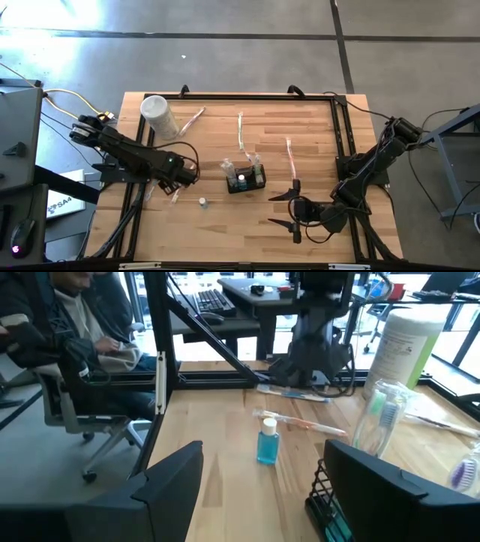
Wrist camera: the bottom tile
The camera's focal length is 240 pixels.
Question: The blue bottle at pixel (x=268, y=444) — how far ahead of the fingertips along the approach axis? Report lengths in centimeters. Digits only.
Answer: 26.6

